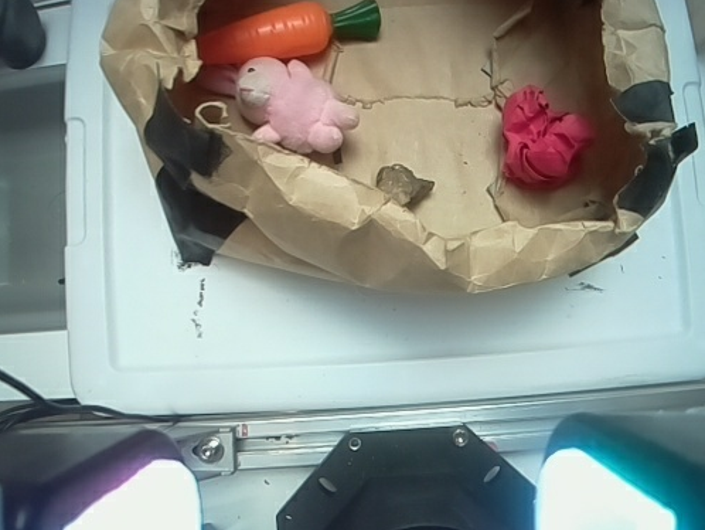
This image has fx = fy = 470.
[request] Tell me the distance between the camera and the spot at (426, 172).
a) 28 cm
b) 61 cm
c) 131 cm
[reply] a)
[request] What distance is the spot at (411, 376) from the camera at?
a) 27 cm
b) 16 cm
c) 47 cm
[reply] a)
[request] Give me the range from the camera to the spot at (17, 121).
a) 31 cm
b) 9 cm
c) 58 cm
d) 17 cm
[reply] a)
